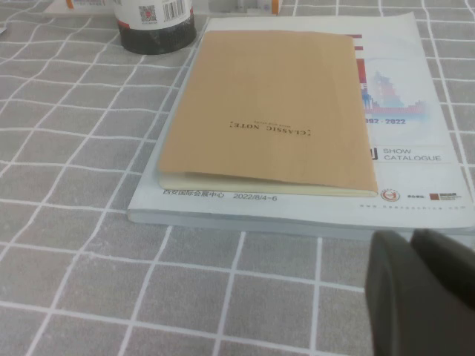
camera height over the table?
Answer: 21.9 centimeters
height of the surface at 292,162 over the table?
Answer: 2.3 centimeters
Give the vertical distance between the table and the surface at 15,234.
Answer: 0.0 centimeters
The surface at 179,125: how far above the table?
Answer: 3.0 centimeters
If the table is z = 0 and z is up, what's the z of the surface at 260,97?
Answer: 2.7 centimeters
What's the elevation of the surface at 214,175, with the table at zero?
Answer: 2.4 centimeters
